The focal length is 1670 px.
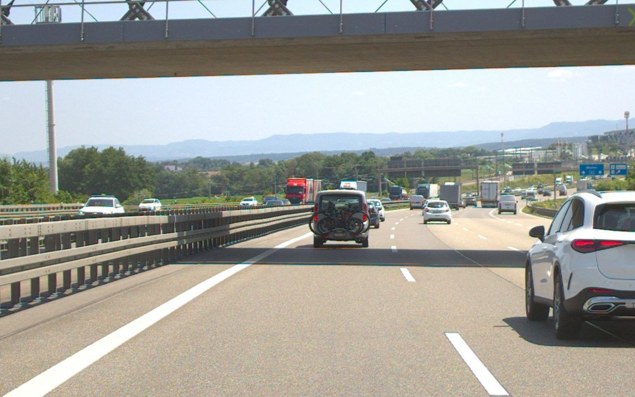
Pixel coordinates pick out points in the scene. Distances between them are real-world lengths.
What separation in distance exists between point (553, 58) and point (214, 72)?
1069 cm

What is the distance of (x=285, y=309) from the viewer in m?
22.6

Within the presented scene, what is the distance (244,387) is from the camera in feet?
44.1

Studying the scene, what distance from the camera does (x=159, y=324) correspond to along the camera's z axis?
19.4 metres

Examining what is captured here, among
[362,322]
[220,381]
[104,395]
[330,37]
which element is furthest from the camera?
[330,37]

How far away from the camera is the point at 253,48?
4310cm

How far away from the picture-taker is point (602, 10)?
132 feet

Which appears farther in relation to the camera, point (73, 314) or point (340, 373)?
point (73, 314)

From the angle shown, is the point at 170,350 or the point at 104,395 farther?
the point at 170,350

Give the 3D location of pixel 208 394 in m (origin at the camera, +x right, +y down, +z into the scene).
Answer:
(-0.84, 1.50, 12.93)

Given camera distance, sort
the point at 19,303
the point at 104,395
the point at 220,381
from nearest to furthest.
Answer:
the point at 104,395, the point at 220,381, the point at 19,303

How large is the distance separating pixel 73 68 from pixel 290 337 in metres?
34.7

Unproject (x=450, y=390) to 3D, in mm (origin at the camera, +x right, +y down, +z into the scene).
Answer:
(1059, 1527, 13329)

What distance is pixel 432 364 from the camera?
50.3 ft

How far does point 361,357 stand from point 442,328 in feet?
12.1

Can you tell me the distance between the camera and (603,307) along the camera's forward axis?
1615 cm

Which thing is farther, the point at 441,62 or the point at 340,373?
the point at 441,62

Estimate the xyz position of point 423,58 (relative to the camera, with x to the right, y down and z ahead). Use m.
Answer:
(3.11, -4.05, 48.97)

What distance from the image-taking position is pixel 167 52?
144 ft

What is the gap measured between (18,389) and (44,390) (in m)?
0.26

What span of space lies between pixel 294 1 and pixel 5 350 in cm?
2718

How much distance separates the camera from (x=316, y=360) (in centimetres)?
1547

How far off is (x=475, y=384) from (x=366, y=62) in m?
36.8
